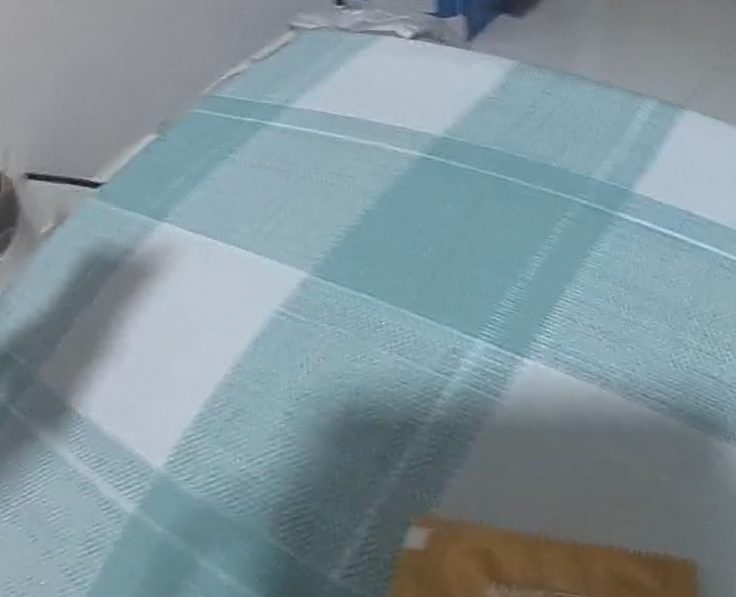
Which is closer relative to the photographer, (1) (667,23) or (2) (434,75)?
(2) (434,75)

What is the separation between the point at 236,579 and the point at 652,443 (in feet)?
0.330

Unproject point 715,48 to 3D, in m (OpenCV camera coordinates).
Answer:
(0.646, -0.565, 1.083)

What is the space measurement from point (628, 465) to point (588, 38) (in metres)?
1.220

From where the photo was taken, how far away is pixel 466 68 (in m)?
0.249

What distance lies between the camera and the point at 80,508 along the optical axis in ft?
0.502

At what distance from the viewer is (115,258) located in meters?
0.217

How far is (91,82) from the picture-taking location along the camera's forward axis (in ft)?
2.870

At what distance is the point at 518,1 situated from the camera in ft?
4.287

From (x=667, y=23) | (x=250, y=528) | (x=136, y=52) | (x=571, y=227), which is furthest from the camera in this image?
(x=667, y=23)

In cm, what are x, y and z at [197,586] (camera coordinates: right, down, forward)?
(-4.3, 6.2, 13.1)

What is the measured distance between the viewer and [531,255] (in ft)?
0.563

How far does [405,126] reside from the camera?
227 millimetres

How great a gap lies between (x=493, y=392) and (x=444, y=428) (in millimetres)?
15

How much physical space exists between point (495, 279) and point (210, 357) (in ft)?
0.268

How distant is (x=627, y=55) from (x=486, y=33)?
0.932 ft

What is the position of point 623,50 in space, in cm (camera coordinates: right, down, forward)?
(44.7, -51.6, 109.4)

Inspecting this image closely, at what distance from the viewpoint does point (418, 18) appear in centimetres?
106.7

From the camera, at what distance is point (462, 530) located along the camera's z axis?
11.5 centimetres

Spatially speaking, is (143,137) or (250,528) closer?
(250,528)

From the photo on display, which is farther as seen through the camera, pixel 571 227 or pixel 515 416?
pixel 571 227

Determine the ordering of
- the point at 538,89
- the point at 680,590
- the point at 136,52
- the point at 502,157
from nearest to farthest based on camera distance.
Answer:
the point at 680,590 → the point at 502,157 → the point at 538,89 → the point at 136,52

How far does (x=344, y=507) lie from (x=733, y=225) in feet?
0.453
